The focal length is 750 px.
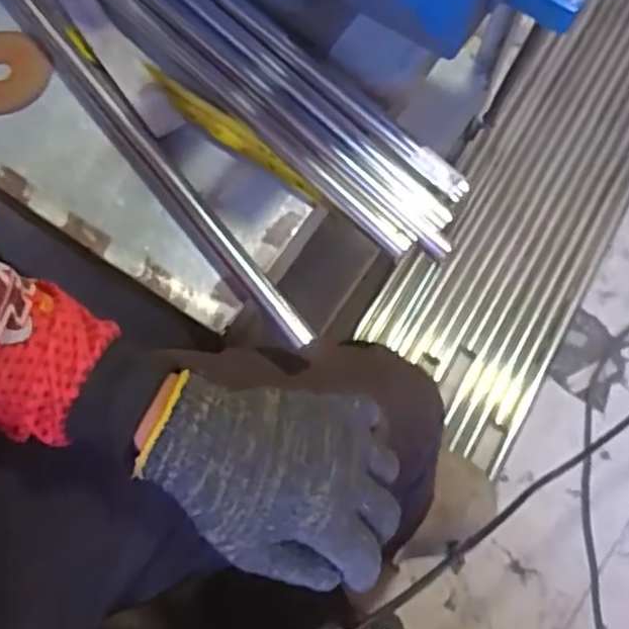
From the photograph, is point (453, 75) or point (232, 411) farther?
point (453, 75)

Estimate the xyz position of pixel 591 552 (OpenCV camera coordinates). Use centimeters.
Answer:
(34.2, 29.0, 94.6)

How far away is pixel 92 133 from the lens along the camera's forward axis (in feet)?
1.745

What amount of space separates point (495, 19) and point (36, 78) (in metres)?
0.617

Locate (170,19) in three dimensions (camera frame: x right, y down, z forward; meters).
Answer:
(-0.109, -0.224, 0.549)

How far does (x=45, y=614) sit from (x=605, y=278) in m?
0.855

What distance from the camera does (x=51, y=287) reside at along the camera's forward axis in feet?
1.450

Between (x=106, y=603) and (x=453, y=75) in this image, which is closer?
(x=106, y=603)

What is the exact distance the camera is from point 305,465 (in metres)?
0.423

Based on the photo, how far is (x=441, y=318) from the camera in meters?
1.026

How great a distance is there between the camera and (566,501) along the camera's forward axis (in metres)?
0.962

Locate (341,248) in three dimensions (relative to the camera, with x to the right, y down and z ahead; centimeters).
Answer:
(3.4, -8.3, 91.7)

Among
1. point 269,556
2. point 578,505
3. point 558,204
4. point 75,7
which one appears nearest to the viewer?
point 269,556

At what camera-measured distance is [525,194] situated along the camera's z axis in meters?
1.078

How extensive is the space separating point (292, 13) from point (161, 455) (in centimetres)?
34.3

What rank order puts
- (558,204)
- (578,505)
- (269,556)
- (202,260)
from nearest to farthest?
1. (269,556)
2. (202,260)
3. (578,505)
4. (558,204)

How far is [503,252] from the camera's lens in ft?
3.454

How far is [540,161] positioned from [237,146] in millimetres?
688

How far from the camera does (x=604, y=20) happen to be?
1151mm

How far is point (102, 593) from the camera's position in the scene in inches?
18.16

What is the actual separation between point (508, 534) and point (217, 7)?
2.358 ft

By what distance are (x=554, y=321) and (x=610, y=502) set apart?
0.241m
